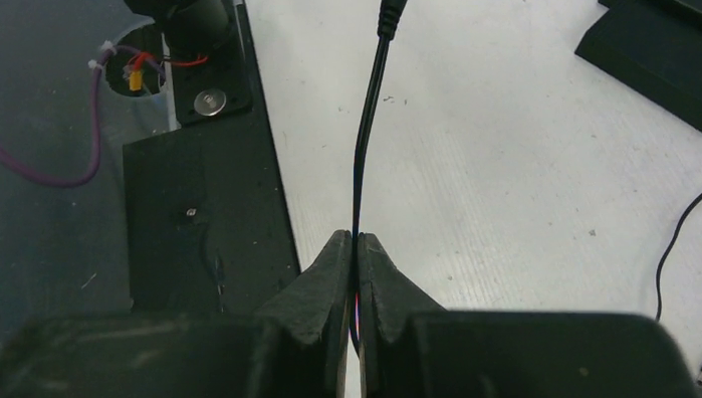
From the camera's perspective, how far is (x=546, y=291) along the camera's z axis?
31.3cm

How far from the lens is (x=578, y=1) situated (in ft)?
1.35

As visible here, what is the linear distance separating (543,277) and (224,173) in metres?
0.27

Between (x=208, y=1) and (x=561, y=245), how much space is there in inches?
14.06

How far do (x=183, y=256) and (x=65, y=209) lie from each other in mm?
124

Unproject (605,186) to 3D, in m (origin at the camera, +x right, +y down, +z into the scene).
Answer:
(0.201, -0.010, 0.338)

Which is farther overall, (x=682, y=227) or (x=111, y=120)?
(x=111, y=120)

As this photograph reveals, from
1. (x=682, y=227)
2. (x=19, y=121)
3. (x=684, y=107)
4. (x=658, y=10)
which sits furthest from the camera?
(x=19, y=121)

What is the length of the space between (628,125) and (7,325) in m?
0.53

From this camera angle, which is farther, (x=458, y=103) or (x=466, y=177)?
(x=458, y=103)

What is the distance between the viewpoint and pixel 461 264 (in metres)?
0.33

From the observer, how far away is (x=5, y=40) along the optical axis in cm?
47.2

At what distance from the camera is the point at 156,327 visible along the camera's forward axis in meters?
0.03

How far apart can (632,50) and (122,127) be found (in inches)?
18.00

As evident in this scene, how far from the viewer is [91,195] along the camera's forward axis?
385 mm

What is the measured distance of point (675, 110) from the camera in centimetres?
34.9

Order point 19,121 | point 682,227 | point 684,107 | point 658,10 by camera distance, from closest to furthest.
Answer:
1. point 682,227
2. point 684,107
3. point 658,10
4. point 19,121

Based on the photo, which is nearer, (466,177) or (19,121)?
(466,177)

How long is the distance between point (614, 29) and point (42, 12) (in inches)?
22.98

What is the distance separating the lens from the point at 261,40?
1.427 ft

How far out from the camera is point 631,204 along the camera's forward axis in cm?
33.0

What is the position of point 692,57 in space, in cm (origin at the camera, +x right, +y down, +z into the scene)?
(28.0, -11.6, 34.4)

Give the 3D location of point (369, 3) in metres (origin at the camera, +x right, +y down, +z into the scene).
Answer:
(0.019, -0.199, 0.438)
